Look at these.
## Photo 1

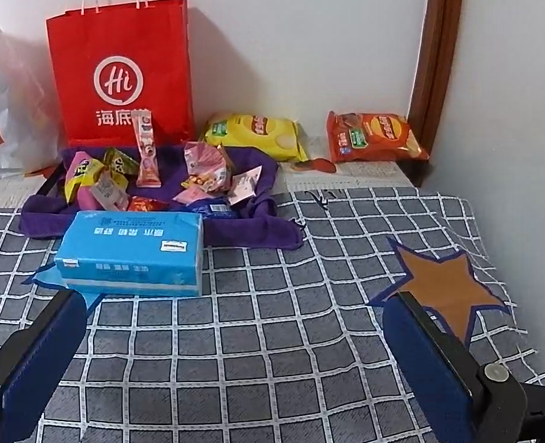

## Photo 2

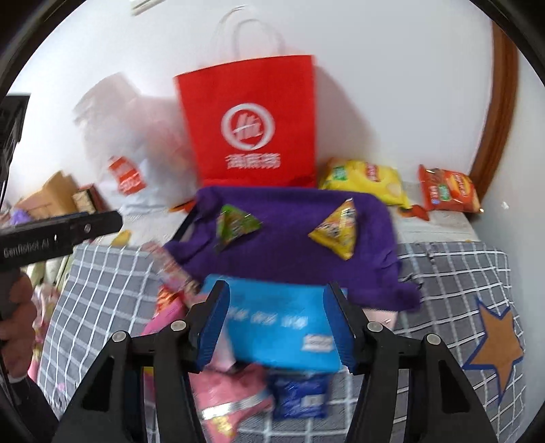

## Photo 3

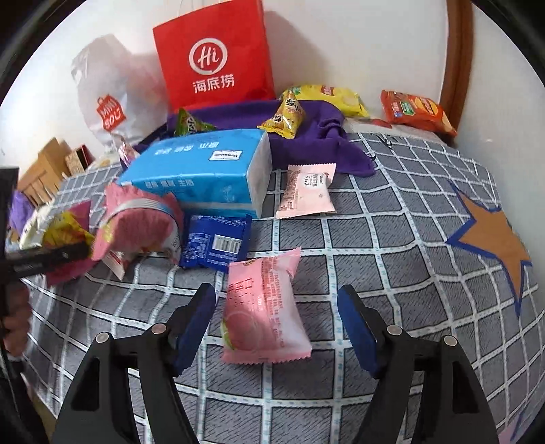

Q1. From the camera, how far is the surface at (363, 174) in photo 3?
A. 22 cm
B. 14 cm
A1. A.

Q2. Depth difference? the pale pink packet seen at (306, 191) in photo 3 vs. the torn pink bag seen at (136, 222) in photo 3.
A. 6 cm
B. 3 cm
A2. A.

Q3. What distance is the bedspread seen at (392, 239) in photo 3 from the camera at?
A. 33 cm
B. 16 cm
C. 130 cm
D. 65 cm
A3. B.

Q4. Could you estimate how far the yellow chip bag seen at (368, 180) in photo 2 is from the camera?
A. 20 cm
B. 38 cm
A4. B.

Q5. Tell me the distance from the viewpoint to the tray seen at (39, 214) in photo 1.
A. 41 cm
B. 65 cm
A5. A.

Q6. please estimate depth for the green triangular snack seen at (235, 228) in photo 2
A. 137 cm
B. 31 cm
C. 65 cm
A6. B.

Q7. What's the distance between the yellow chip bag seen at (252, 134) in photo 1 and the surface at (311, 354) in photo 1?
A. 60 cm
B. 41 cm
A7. B.

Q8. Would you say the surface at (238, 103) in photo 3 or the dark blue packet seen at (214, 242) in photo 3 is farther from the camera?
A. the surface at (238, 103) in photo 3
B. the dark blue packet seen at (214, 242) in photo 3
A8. A.

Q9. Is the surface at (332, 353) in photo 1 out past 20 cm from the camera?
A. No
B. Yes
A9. B.

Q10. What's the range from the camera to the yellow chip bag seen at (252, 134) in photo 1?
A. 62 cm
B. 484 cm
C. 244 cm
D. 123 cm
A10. A.

